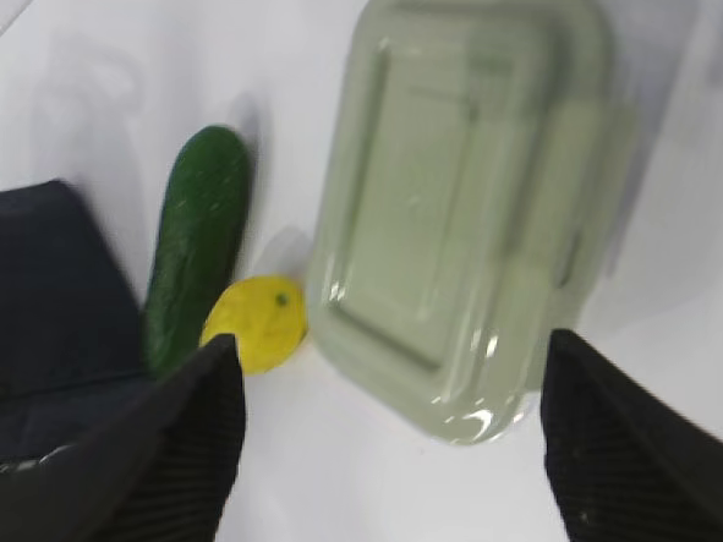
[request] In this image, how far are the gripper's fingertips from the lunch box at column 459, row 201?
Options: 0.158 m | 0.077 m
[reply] 0.077 m
